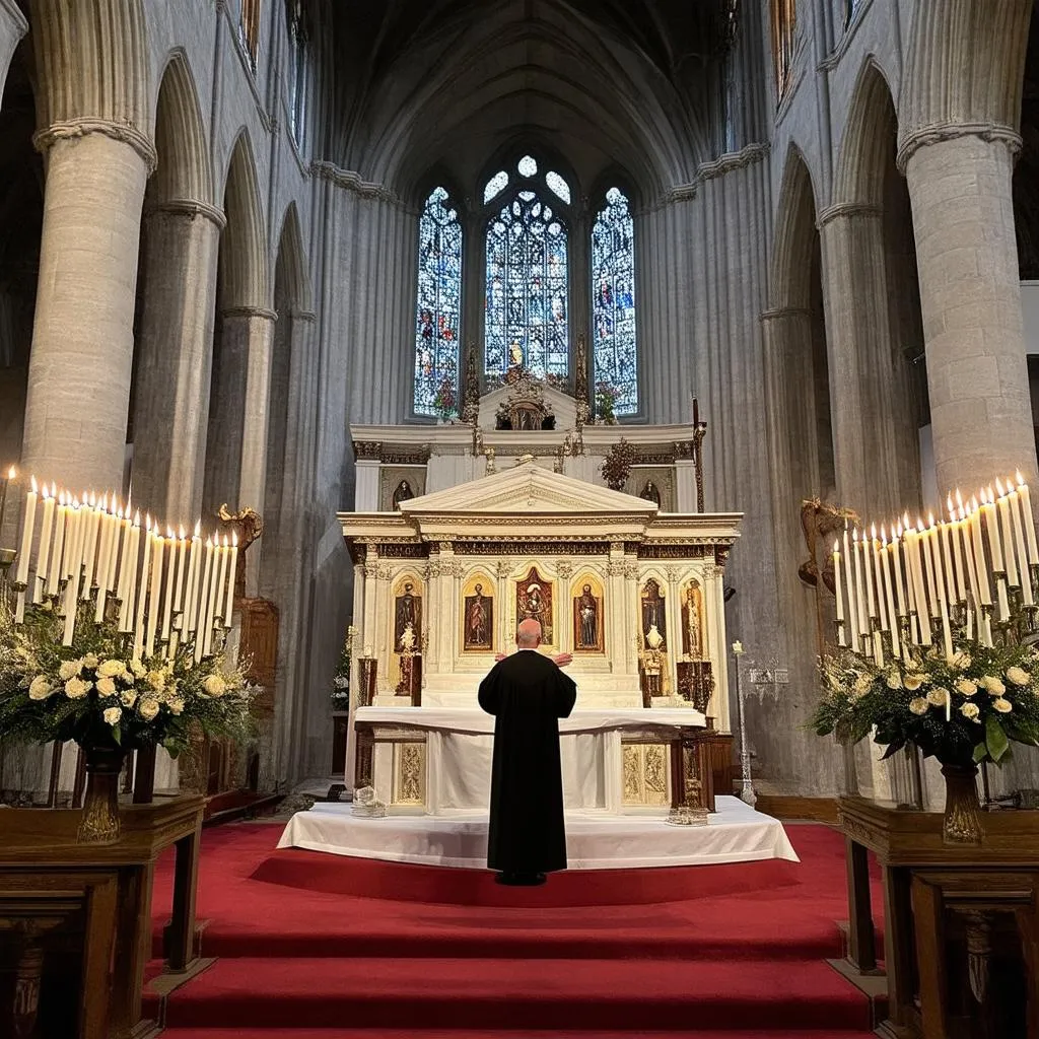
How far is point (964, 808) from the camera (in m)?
4.94
